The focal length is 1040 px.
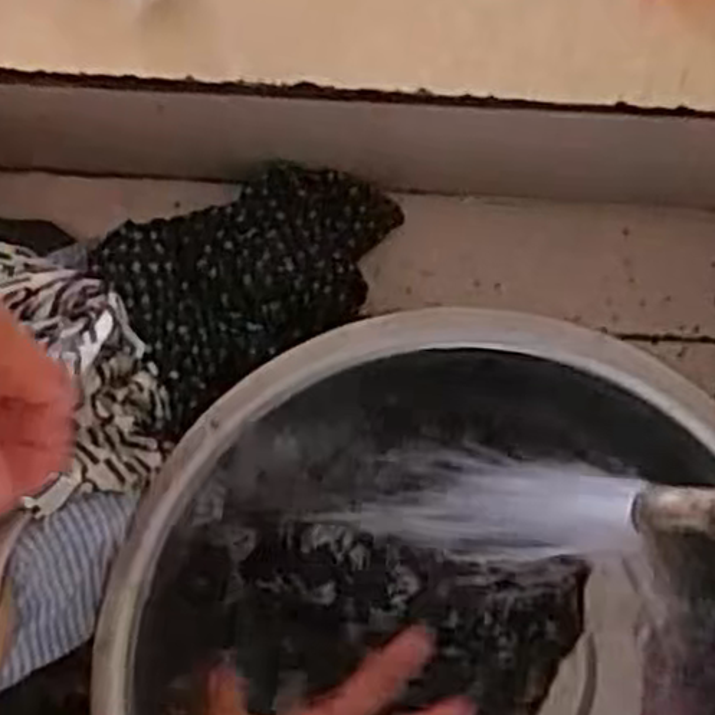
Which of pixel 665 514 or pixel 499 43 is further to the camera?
pixel 499 43

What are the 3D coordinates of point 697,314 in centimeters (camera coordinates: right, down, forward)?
(19.6, -2.6, 61.6)

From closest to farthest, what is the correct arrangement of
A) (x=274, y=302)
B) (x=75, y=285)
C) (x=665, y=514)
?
(x=665, y=514) < (x=75, y=285) < (x=274, y=302)

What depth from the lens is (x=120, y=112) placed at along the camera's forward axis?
0.529 metres

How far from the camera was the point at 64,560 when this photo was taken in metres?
0.471

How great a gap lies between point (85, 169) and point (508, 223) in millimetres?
249

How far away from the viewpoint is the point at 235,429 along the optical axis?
50.2 cm

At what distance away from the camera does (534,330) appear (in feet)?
1.675

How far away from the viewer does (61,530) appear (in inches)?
18.27

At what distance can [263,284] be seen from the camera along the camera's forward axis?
0.536m

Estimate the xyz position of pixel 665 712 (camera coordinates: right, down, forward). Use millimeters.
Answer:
(160, 185, 565)

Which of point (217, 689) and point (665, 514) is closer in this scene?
point (665, 514)

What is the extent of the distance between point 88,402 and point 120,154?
0.576 feet

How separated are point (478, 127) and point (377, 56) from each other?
2.72 inches

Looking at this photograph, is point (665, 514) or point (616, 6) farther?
point (616, 6)

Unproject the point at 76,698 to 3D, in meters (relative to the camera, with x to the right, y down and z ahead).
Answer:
(-0.139, 0.168, 0.515)

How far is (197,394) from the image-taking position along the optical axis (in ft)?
1.680

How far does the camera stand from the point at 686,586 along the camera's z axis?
22.35 inches

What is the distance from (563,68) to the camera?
1.620 ft

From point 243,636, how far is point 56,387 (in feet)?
0.683

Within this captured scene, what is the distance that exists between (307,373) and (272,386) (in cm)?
1.8

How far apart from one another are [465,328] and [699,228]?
19.0cm

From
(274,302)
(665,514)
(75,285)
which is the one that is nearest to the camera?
(665,514)
